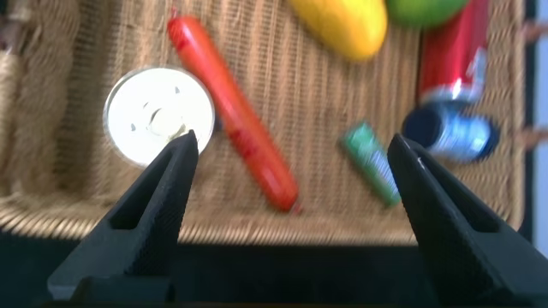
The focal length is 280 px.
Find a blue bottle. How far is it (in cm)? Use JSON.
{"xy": [453, 133], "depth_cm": 25.8}
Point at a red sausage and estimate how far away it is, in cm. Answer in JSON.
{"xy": [235, 124], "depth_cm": 20.9}
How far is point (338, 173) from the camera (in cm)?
26.4
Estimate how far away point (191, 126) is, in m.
0.183
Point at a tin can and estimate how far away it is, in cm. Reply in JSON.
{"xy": [158, 115], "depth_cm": 17.7}
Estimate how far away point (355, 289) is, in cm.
26.5
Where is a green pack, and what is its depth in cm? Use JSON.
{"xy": [372, 162], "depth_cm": 25.1}
